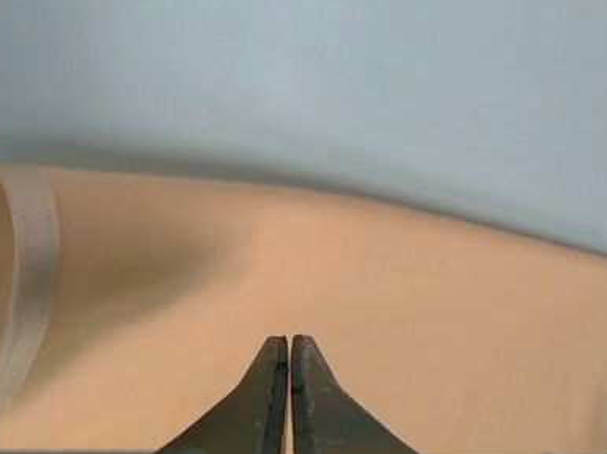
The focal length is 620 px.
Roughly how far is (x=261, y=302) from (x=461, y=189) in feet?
0.314

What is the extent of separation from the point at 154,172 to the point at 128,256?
0.073 feet

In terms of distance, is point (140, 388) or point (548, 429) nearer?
point (140, 388)

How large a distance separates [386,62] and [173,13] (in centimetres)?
7.1

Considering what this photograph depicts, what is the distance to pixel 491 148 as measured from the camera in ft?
0.782

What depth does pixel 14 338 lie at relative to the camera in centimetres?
12.3

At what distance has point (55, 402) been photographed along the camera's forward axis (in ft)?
0.504

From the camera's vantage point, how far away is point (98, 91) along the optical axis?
141 millimetres

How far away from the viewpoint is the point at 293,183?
7.25 inches

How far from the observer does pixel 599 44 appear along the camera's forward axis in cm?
26.0

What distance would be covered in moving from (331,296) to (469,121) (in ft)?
0.268

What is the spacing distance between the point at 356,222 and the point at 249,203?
0.044m

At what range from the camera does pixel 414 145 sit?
212 millimetres

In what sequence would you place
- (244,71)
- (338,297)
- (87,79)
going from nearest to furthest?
(87,79) < (244,71) < (338,297)

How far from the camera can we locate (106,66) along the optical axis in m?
0.140

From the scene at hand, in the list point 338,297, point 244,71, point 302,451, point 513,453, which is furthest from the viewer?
point 513,453

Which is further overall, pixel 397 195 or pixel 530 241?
pixel 530 241

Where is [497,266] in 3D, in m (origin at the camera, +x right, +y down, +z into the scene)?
(0.083, 0.017, 0.263)

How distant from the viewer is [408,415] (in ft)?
0.866

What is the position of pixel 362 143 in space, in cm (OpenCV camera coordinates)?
(1.8, -2.6, 19.6)

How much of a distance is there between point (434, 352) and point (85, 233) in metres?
0.169

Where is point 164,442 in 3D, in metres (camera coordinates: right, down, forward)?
(-0.042, 0.066, 0.182)

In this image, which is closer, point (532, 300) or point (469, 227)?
point (469, 227)
